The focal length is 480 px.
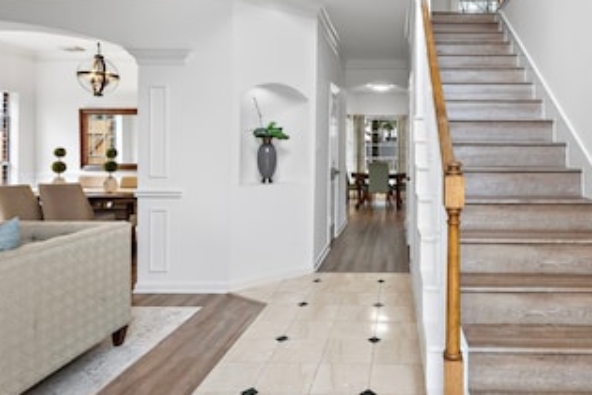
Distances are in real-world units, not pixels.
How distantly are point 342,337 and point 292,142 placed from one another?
223 centimetres

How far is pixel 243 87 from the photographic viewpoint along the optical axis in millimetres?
4391

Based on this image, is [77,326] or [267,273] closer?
[77,326]

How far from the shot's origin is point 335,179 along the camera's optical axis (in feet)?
21.3

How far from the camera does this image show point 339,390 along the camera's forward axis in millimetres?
2640

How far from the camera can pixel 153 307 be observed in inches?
165

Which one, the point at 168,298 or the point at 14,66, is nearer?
the point at 168,298

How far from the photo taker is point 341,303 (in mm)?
3959

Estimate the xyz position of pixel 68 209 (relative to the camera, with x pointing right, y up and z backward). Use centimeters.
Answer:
(-226, -9, -563)

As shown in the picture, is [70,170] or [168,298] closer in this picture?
[168,298]

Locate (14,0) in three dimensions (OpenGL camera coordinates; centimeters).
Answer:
(-235, 172, -458)

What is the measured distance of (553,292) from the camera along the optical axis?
218cm

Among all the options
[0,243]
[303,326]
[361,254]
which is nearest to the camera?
[0,243]

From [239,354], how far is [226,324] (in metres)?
0.54

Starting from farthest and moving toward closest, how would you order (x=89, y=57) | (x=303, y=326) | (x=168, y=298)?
(x=89, y=57) → (x=168, y=298) → (x=303, y=326)

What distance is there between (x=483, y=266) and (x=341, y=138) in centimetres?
449

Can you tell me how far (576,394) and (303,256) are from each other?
309cm

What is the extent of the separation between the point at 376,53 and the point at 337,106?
1.06m

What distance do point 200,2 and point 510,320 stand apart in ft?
11.7

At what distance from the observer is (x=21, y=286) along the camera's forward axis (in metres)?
2.61

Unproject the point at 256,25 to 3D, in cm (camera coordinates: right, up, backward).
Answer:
(-32, 157, -437)

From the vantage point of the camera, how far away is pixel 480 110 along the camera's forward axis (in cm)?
364

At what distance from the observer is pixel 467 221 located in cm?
278
